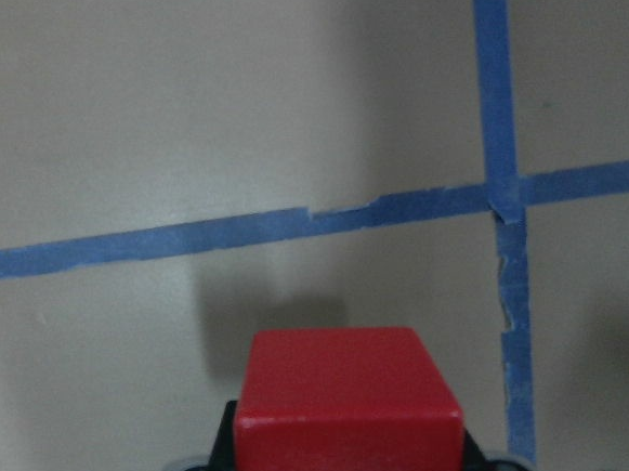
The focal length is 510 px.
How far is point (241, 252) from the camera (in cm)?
16.6
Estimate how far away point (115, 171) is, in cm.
15.9
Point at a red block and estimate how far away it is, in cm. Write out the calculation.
Position in the image: (350, 415)
Opposite edges: (236, 416), (461, 416)
Span in the image = 461 − 236 = 225 px
Actual span ≈ 5.0 cm
Depth = focal length × actual span / span in the image = 510 × 5.0 / 225 = 11.3 cm
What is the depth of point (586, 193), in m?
0.16
